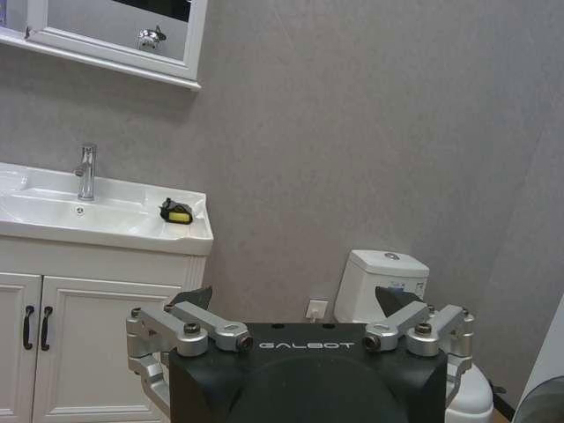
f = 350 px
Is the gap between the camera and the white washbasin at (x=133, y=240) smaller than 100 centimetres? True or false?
true
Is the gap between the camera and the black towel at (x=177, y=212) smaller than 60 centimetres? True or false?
false
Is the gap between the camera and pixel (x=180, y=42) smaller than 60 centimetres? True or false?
false
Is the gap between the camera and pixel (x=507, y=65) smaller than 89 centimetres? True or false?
false
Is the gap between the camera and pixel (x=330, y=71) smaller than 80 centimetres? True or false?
false
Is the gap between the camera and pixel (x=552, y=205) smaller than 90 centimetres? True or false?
false
